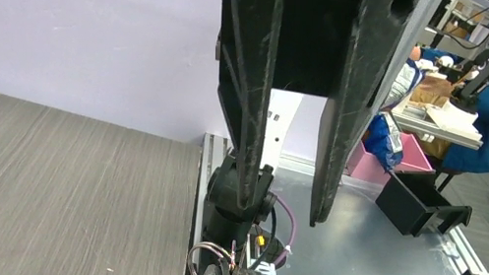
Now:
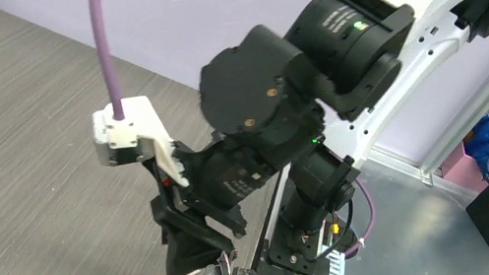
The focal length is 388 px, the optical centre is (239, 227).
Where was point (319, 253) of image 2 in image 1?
[249, 268]
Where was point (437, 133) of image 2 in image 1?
hidden
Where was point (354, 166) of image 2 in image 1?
[273, 174]
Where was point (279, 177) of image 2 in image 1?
[197, 200]
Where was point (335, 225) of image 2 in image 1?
[259, 237]
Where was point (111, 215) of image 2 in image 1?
[16, 267]
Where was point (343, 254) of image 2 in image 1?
[273, 265]
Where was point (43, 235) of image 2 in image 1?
out of view
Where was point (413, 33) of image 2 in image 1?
hidden
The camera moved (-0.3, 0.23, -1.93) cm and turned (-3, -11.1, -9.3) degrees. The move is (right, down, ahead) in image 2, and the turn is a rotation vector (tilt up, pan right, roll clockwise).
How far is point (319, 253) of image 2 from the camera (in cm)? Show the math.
Same point in image 1: (249, 268)
Lens distortion: small
With the camera's turn undone = (249, 268) rotated by (3, 11.1, 9.3) degrees = (320, 256)
Parallax in y = 256 - 253 = 3 px, too small to triangulate
Depth by eye ≈ 58.0 cm
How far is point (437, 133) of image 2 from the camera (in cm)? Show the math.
Same point in image 1: hidden, so can't triangulate
Depth by eye ≈ 76.5 cm
